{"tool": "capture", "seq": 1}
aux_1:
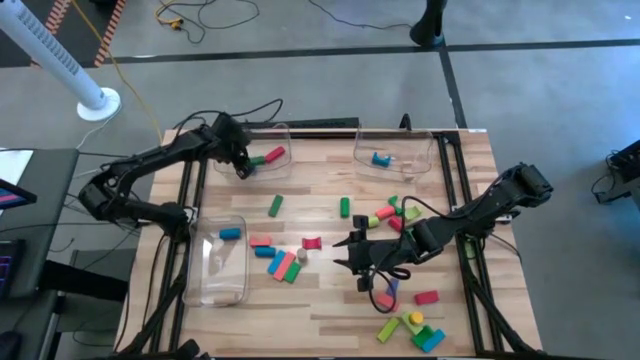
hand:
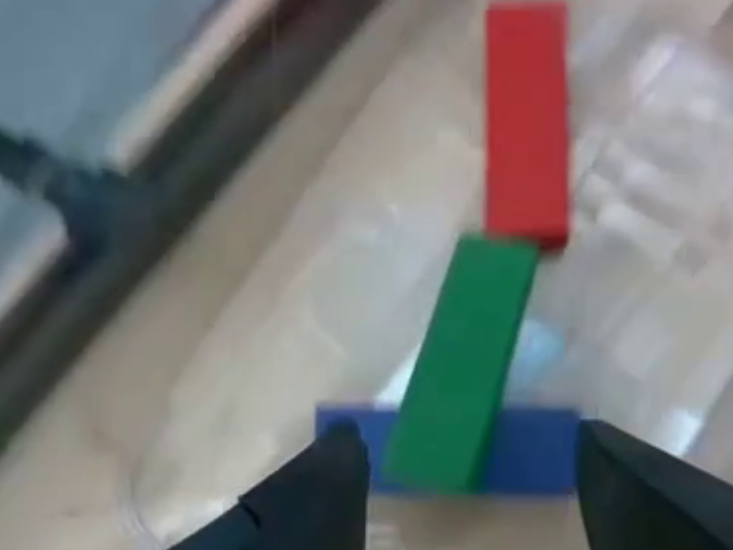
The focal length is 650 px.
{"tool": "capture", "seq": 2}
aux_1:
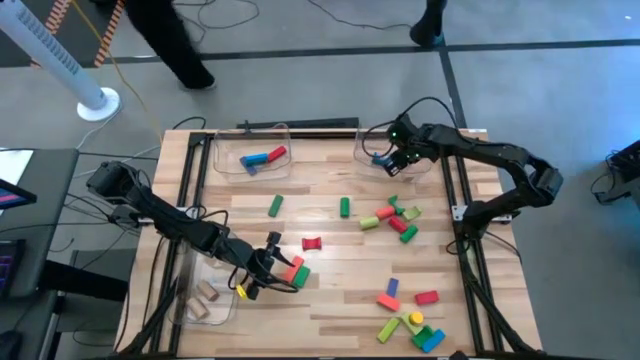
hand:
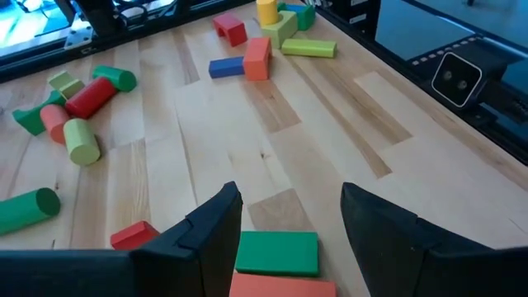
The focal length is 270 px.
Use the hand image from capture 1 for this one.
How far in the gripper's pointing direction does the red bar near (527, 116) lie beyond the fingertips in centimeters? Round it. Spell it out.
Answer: ten centimetres
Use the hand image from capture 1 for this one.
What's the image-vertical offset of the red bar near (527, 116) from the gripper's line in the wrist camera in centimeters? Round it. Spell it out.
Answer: up by five centimetres
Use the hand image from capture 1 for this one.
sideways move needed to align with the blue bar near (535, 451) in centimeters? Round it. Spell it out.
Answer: right by two centimetres
